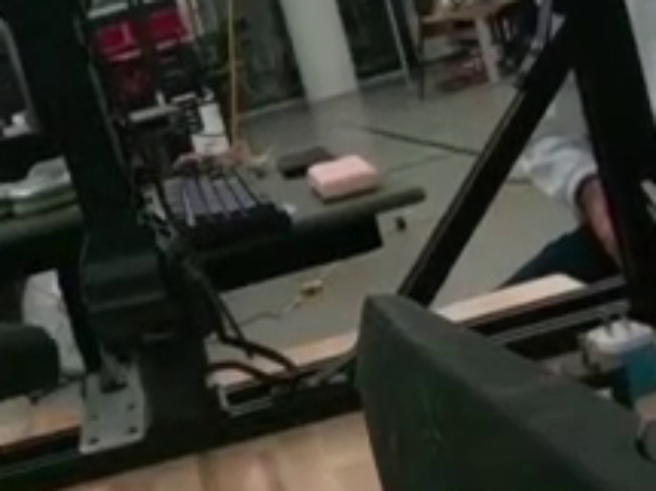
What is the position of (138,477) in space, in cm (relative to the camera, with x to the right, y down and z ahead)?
(-14.1, 17.3, 74.0)

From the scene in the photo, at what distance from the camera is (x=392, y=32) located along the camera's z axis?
454.8 centimetres

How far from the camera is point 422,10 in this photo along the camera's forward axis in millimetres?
4572

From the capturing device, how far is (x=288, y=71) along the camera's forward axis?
4.43 metres

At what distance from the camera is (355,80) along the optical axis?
468.5cm

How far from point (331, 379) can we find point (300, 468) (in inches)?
3.79

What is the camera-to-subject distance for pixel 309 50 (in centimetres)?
444.6

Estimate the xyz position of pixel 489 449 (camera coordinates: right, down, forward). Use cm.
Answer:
(1.2, 1.6, 8.4)

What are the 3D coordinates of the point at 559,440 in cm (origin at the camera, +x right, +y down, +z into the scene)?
(1.6, 1.4, 7.8)

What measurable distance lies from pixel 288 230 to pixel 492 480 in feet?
3.48

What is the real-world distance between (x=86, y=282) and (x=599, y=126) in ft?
1.25

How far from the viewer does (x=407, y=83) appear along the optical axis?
4.60 metres

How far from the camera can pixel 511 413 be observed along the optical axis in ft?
0.27

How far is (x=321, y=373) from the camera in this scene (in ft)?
2.64

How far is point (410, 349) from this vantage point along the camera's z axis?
0.315 feet
